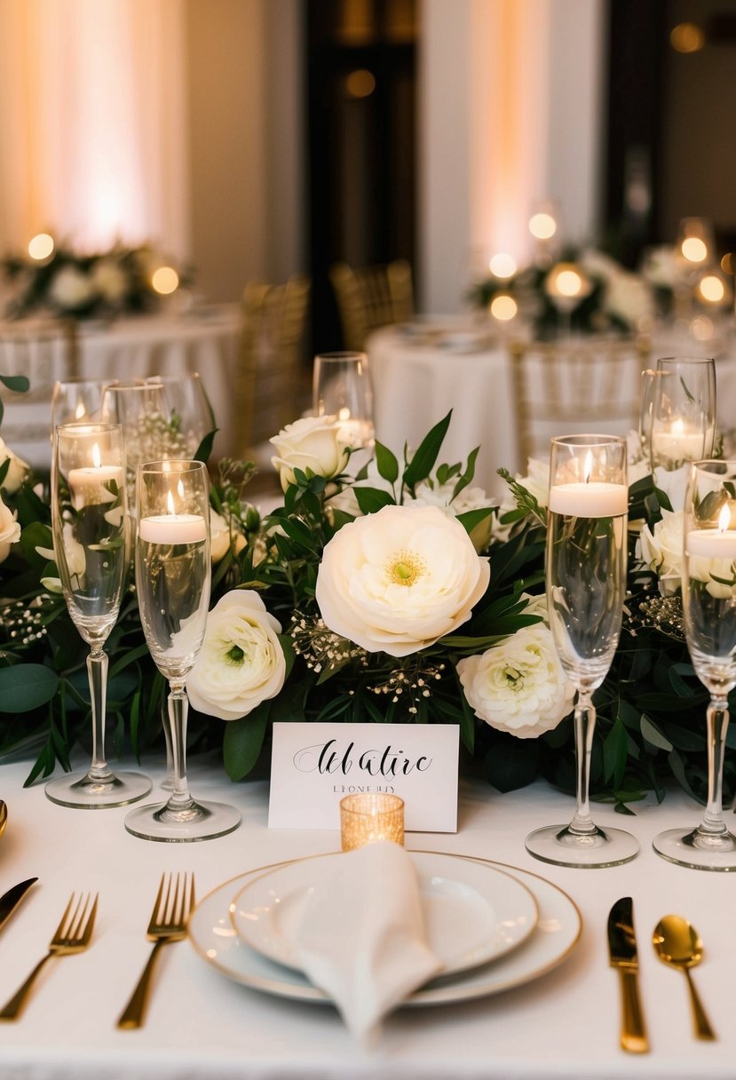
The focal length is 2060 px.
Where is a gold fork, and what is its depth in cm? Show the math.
Pixel: (161, 934)
Edge pixels: (128, 1028), (185, 874)
Size in pixels = √((185 - 128)² + (1028 - 874)²) = 164 px
Real size ≈ 10.0 cm
Distance = focal length · real size / size in pixels = 2060 · 10.0 / 164 = 125.6 cm
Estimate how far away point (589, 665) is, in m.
1.323
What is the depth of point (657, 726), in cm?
145.6
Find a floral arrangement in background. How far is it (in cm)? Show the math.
Pixel: (585, 293)
Edge pixels: (470, 295), (671, 293)
Size in pixels = √((671 - 470)² + (295 - 293)²) = 201 px
Real size ≈ 43.3 cm
Distance = focal length · real size / size in pixels = 2060 · 43.3 / 201 = 443.8 cm
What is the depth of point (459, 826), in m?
1.418
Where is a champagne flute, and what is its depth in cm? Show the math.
Pixel: (585, 616)
Edge pixels: (581, 863), (589, 435)
Size in pixels = √((589 - 581)² + (863 - 435)²) = 428 px
Real size ≈ 27.3 cm
Distance = focal length · real size / size in pixels = 2060 · 27.3 / 428 = 131.4 cm
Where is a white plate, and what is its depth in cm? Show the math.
Pixel: (439, 991)
Edge pixels: (195, 949), (577, 940)
Size in pixels = √((577 - 195)² + (949 - 940)²) = 382 px
Real size ≈ 21.9 cm
Distance = focal length · real size / size in pixels = 2060 · 21.9 / 382 = 118.1 cm
